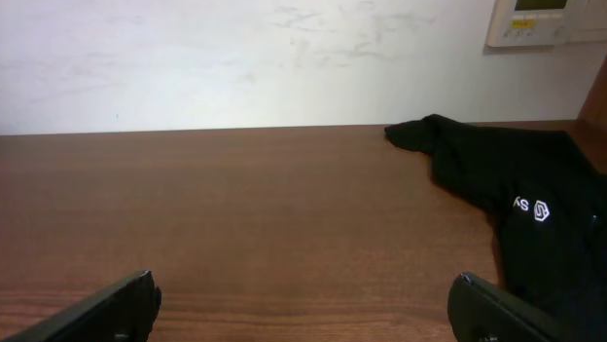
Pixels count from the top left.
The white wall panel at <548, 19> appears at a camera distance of 20.5 inches.
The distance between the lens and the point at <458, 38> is 21.3 inches.
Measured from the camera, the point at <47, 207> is 16.3 inches away.
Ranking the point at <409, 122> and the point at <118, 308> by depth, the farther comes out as the point at <409, 122>.
